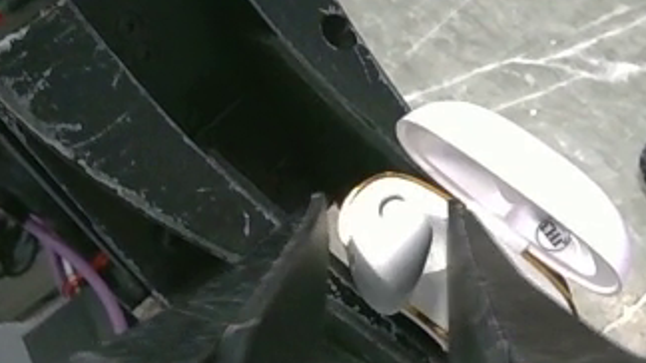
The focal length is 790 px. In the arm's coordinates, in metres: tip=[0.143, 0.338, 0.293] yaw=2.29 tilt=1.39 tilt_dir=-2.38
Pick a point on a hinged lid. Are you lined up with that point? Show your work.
Hinged lid: at (531, 198)
Where the gripper would land, going straight down: (392, 237)
Error right in the image ≈ 0.026 m
Error up in the image ≈ 0.007 m
Image right, in the arm's axes = (cos(yaw), sin(yaw)) = (cos(2.29), sin(2.29)) = (-0.659, 0.752)
Image up, in the arm's axes = (-sin(yaw), cos(yaw)) = (-0.752, -0.659)
Move = error right × image right + error up × image up = 0.026 × (-0.659, 0.752) + 0.007 × (-0.752, -0.659) = (-0.022, 0.015) m
Goal = tip + move = (0.143, 0.338) + (-0.022, 0.015) = (0.121, 0.353) m
Length of the move = √((-0.022)² + 0.015²) = 0.027 m
Lined up (within 0.02 m)? 0.027 ≥ 0.02, so no
